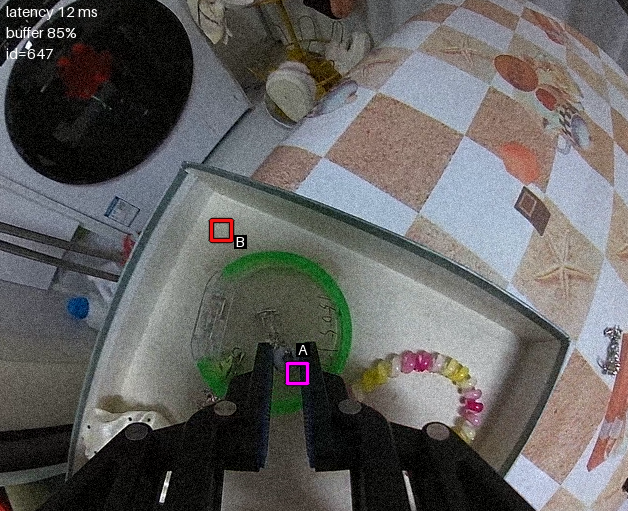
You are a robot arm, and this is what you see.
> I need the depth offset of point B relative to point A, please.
About 0.036 m
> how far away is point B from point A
About 0.092 m
